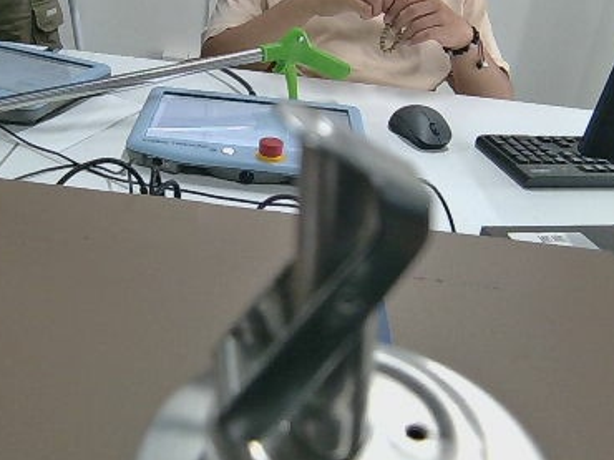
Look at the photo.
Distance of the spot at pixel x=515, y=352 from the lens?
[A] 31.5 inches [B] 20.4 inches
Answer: [B]
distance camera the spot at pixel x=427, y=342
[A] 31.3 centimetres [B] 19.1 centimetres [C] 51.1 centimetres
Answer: [C]
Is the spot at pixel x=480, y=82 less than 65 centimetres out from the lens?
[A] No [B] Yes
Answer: [A]
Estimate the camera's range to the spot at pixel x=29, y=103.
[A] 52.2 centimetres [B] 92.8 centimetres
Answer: [B]
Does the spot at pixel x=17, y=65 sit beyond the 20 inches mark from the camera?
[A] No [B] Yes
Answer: [B]
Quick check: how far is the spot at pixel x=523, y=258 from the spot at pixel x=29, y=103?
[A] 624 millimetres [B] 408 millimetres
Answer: [A]
